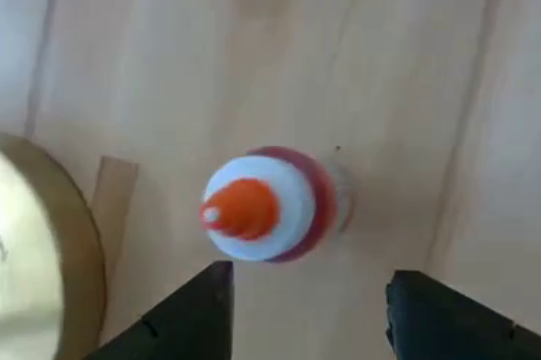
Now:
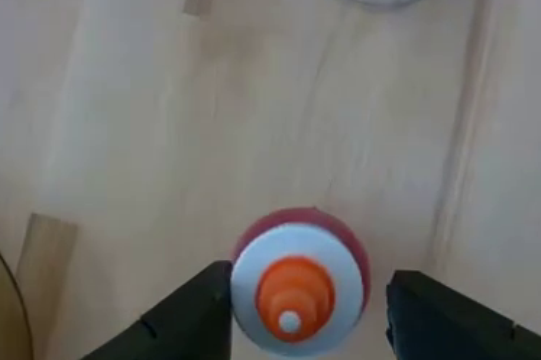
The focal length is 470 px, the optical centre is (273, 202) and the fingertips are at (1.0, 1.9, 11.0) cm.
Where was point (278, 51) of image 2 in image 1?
[306, 4]
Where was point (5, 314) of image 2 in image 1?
[83, 241]
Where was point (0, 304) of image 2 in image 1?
[80, 232]
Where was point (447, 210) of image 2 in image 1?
[463, 150]
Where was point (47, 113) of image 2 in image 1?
[112, 70]
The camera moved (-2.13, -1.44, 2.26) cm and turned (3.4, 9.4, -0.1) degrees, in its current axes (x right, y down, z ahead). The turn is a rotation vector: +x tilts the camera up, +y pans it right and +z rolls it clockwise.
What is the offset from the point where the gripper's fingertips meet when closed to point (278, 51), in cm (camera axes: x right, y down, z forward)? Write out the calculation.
In image 1: (306, 4)
Lens distortion: small
Corrected for the turn = (306, 4) rotated by (-3.4, -9.4, 0.1) degrees = (229, 36)
Shift in x = 229 − 278 = -49 px
Pixels from centre = 229 − 273 = -44 px
Depth = (focal length × move right − pixels from centre × move ahead) ÷ shift = (470 × (-2.13) − (-44) × 2.26) ÷ (-49) = (-1001.1 − (-99.44)) ÷ (-49) = -901.66 ÷ (-49) = 18.4 cm
Right of the camera = (x − centre x) × depth ÷ focal length = (278 − 273) × 18.4 ÷ 470 = 0.2 cm
Down from the camera = (y − centre y) × depth ÷ focal length = (51 − 202) × 18.4 ÷ 470 = -5.9 cm
From the fingertips = (right, down, depth) − fingertips = (0.2, -5.9, 18.4) − (1.0, 1.9, 11.0) = (-0.8, -7.8, 7.4) cm
Would closing now pinch that exact spot? no
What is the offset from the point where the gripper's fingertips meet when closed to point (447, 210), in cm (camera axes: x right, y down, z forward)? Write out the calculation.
In image 1: (463, 150)
Lens distortion: small
Corrected for the turn = (463, 150) rotated by (-3.4, -9.4, 0.1) degrees = (378, 180)
Shift in x = 378 − 447 = -69 px
Pixels from centre = 378 − 273 = 105 px
Depth = (focal length × move right − pixels from centre × move ahead) ÷ shift = (470 × (-2.13) − 105 × 2.26) ÷ (-69) = (-1001.1 − 237.3) ÷ (-69) = -1238.4 ÷ (-69) = 17.9 cm
Right of the camera = (x − centre x) × depth ÷ focal length = (447 − 273) × 17.9 ÷ 470 = 6.6 cm
Down from the camera = (y − centre y) × depth ÷ focal length = (210 − 202) × 17.9 ÷ 470 = 0.3 cm
From the fingertips = (right, down, depth) − fingertips = (6.6, 0.3, 17.9) − (1.0, 1.9, 11.0) = (5.6, -1.6, 6.9) cm
Would closing now pinch that exact spot? no
